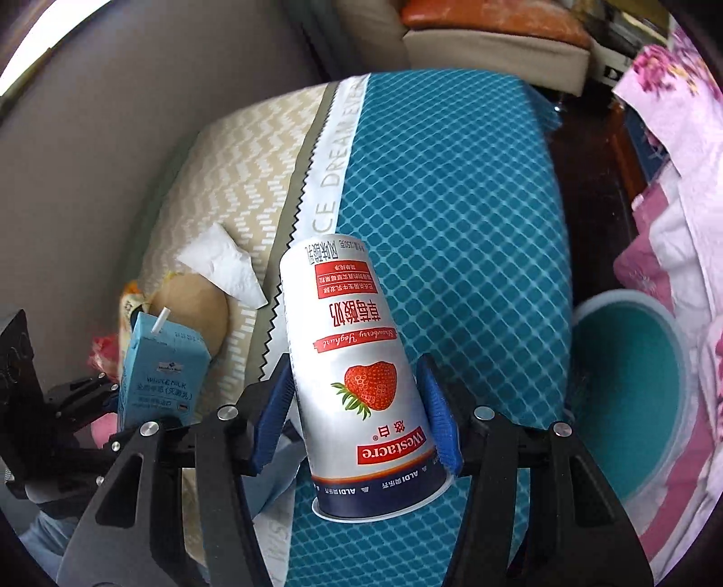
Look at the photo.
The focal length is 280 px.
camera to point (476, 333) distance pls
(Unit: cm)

Approximately 16.9 cm.

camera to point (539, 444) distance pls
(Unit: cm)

Approximately 6.2 cm.

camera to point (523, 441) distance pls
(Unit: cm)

Approximately 6.5 cm.

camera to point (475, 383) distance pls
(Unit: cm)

Approximately 16.0 cm.

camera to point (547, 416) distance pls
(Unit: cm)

Approximately 13.5 cm.

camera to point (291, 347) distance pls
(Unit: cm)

Approximately 11.1 cm.

